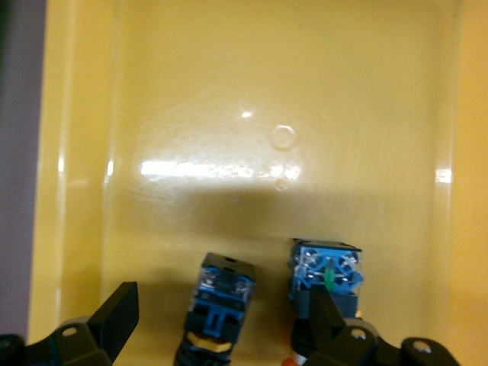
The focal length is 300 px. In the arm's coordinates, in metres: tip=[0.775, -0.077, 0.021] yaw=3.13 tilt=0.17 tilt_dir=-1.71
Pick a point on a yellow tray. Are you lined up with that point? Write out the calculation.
Yellow tray: at (232, 129)
Going straight down, the gripper lands at: (226, 291)
Error right in the image ≈ 0.004 m
Error up in the image ≈ 0.095 m
Image right, in the arm's axes = (cos(yaw), sin(yaw)) = (cos(3.13), sin(3.13)) = (-1.000, 0.012)
Image up, in the arm's axes = (-sin(yaw), cos(yaw)) = (-0.012, -1.000)
Move = error right × image right + error up × image up = 0.004 × (-1.000, 0.012) + 0.095 × (-0.012, -1.000) = (-0.005, -0.095) m
New position = tip + move = (0.775, -0.077) + (-0.005, -0.095) = (0.770, -0.172) m
Length of the move = √((-0.005)² + (-0.095)²) = 0.095 m
Lined up (within 0.02 m)? 0.095 ≥ 0.02, so no
